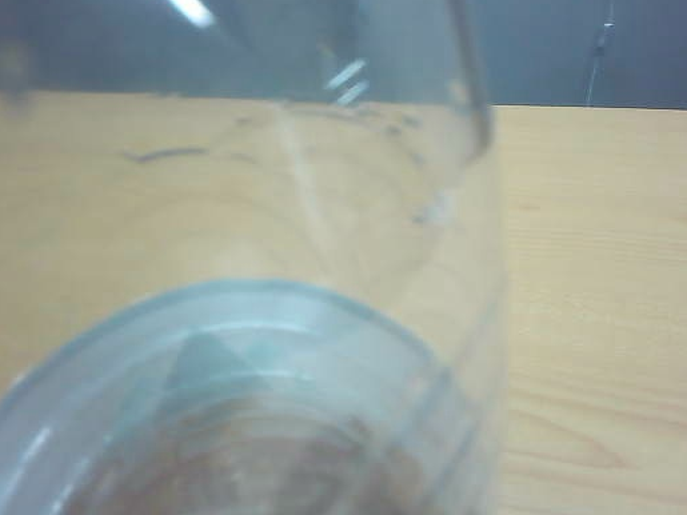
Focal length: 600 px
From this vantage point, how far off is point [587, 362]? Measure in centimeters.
Around 26.0 cm.

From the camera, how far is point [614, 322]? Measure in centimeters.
I'd estimate 28.1 cm.

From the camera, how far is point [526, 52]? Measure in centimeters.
It's roughly 156.6 cm from the lens.

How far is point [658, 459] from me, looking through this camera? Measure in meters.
I'd estimate 0.218 m.

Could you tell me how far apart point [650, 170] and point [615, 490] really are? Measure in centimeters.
Best guess: 26.8 cm.

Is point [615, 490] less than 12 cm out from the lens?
no

